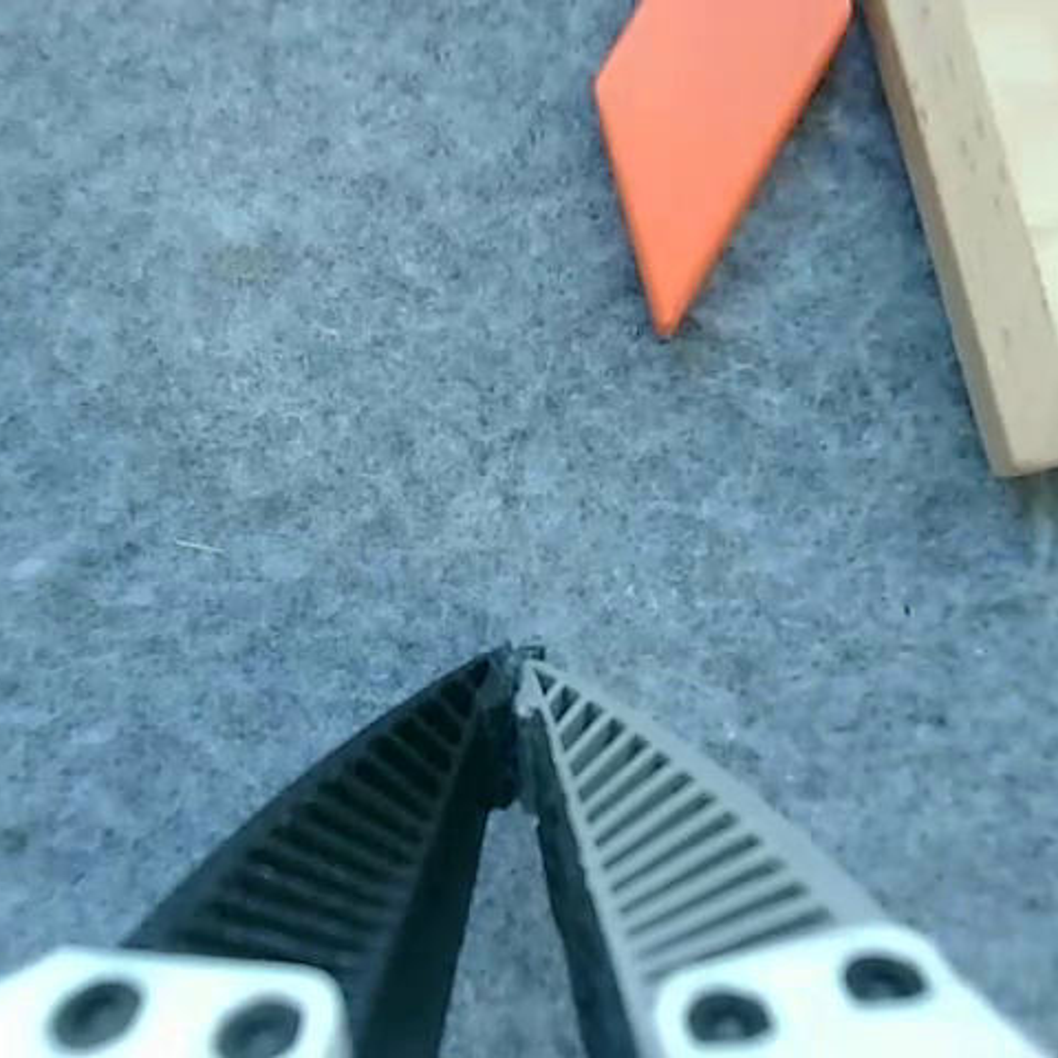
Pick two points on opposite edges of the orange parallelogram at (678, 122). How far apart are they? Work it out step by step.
True size ≈ 2.5 cm
Edge pixels: (598, 76), (766, 173)
Size in the image = √((766 - 598)² + (173 - 76)²) = 194 px
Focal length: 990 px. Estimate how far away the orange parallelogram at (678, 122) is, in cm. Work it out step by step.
Depth = focal length × true size / size in the image = 990 × 2.5 / 194 = 12.8 cm
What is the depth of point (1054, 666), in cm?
12.5
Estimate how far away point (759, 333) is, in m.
0.133
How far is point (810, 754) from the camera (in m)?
0.127
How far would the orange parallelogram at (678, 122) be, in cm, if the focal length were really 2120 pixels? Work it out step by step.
Depth = focal length × true size / size in the image = 2120 × 2.5 / 194 = 27.3 cm
